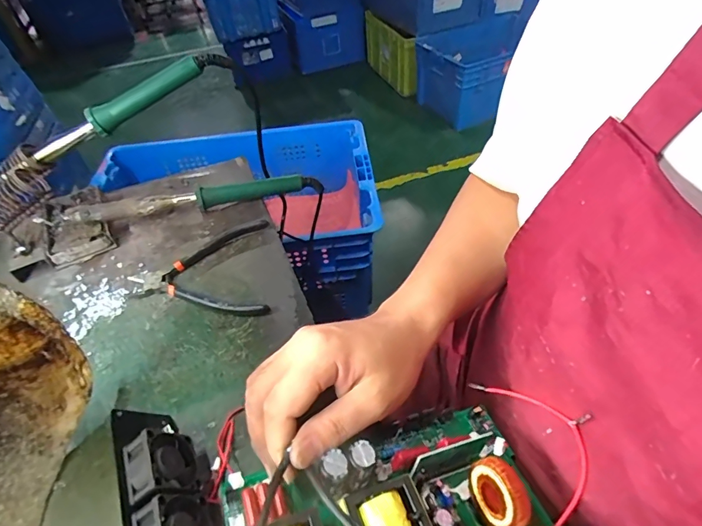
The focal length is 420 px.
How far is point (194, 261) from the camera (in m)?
0.42
